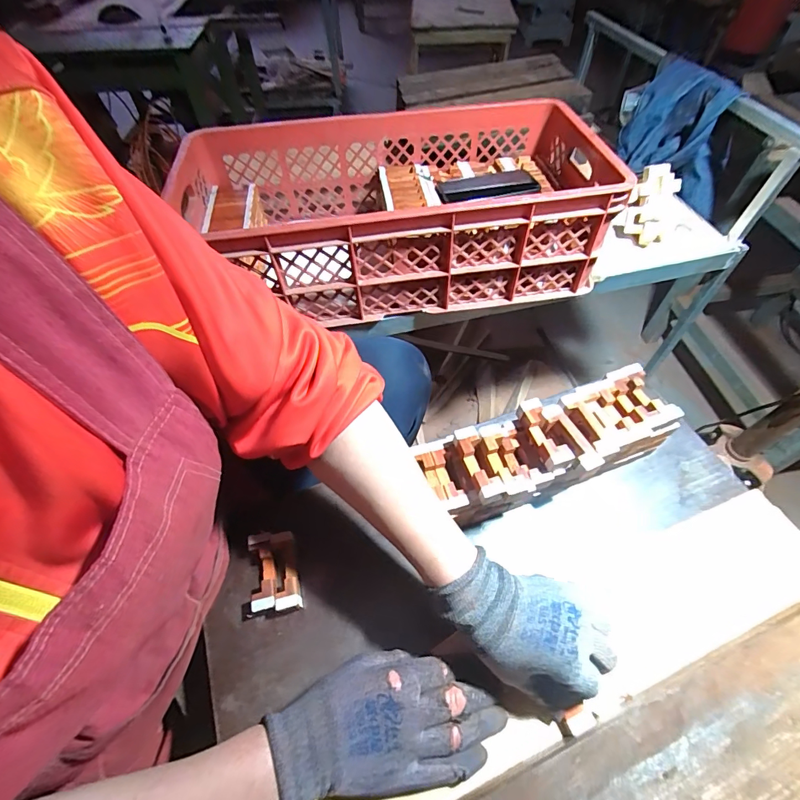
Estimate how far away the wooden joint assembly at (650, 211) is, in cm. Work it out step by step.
Edges: (669, 164), (624, 236)
Physical size ≈ 15.9 cm
Apparent size = √((669 − 624)² + (236 − 164)²) = 85 px
Focal length ≈ 420 px
Depth = focal length × physical size ÷ apparent size = 420 × 15.9 ÷ 85 = 78.6 cm
